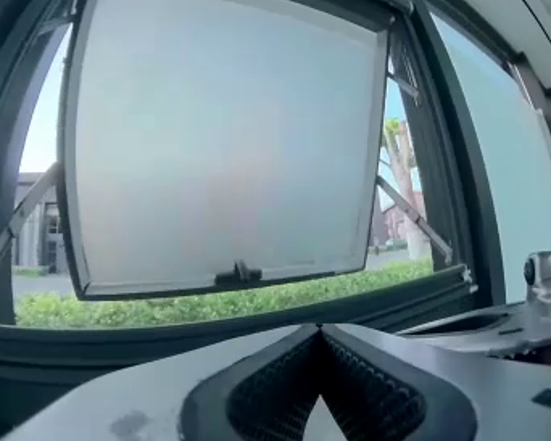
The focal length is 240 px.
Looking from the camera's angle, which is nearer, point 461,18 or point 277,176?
point 277,176

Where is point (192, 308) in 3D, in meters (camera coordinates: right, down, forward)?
(-0.424, 0.442, 1.199)

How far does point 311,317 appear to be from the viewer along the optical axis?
29.8 cm

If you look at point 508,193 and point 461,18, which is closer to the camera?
point 508,193

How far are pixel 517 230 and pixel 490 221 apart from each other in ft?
1.576

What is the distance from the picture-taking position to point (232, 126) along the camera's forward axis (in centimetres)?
54.9

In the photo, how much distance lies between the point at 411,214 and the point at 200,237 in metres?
0.523

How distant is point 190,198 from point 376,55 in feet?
2.175

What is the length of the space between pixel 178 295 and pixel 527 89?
2.558 meters

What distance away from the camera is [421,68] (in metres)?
0.471

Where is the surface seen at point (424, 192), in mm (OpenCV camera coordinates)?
(367, -68, 530)

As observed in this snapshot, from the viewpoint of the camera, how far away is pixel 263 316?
0.287m

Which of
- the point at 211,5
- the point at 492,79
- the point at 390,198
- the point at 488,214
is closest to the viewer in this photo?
the point at 488,214

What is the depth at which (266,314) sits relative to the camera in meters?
0.290

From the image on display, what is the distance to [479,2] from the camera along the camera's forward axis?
0.844 meters

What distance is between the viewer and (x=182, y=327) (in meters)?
0.269

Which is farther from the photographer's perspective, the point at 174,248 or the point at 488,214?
the point at 174,248

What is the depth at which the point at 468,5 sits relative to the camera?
34.93 inches

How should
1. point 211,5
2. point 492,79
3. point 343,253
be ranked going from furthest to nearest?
point 492,79 → point 343,253 → point 211,5

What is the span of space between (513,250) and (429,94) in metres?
0.614

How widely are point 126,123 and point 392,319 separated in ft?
2.070

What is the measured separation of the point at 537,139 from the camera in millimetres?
956

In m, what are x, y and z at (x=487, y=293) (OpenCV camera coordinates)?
(0.422, 0.159, 0.376)
